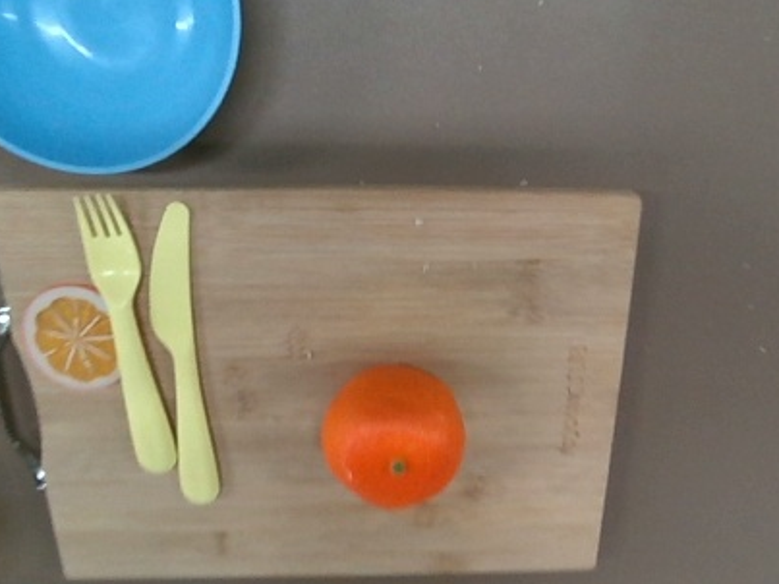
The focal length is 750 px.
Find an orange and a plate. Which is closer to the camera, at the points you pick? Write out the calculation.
Orange: at (395, 430), depth ≈ 37.1 cm
Plate: at (68, 0), depth ≈ 33.2 cm
Comparison: 33.2 < 37.1
Closer to the camera: plate
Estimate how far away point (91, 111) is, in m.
0.342
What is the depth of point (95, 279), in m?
0.377
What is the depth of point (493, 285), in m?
0.398
